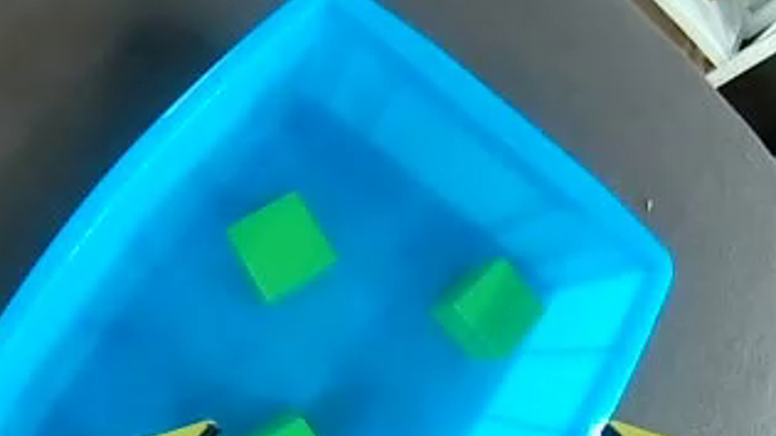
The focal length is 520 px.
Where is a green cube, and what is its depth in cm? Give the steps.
Pixel: (279, 242)
Edges: (261, 210), (302, 283)
Size in pixels = √((302 − 261)² + (283 − 210)²) = 84 px
Real size ≈ 2.9 cm
Depth = focal length × real size ÷ size in pixels = 520 × 2.9 ÷ 84 = 18.0 cm
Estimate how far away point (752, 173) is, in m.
0.31
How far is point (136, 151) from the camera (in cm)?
12.9
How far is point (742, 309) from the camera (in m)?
0.28
